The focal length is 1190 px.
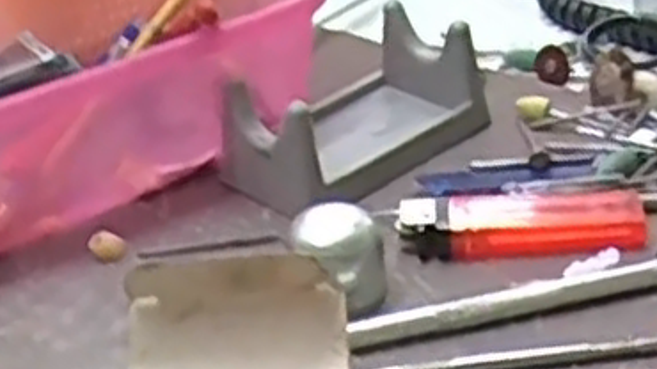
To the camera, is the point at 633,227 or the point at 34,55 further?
the point at 34,55

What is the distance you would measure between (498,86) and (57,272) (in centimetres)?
19.7

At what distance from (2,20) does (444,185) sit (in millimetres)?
199

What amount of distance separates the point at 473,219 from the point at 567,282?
0.044m

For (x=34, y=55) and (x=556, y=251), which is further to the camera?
(x=34, y=55)

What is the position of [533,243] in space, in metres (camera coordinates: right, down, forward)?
(0.067, 0.019, 0.388)

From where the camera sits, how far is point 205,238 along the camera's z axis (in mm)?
417

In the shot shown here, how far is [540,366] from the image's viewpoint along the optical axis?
0.338m

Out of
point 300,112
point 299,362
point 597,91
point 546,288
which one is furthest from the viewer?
point 597,91

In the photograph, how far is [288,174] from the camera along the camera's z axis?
0.416 meters

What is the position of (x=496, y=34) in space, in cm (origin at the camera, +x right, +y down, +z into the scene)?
(8.3, -7.4, 59.1)

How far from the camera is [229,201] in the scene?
1.441ft

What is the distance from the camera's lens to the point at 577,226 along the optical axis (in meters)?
0.391

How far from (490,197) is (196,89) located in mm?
134

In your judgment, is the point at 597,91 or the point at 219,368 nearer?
the point at 219,368

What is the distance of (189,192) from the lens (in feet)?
1.467

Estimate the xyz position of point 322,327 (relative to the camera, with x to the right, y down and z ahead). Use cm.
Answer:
(-0.1, 3.4, 28.4)

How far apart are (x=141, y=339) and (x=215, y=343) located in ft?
0.059

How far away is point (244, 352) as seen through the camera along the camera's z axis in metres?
0.284

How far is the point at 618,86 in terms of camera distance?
0.458m

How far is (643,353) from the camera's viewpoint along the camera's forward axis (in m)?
0.338

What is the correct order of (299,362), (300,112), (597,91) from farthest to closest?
(597,91), (300,112), (299,362)

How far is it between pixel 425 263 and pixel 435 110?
0.330 ft
